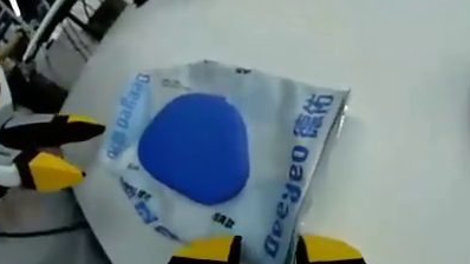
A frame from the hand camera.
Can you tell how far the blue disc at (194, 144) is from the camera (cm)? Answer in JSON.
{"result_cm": 16.6}
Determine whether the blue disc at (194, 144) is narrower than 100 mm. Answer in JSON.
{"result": true}
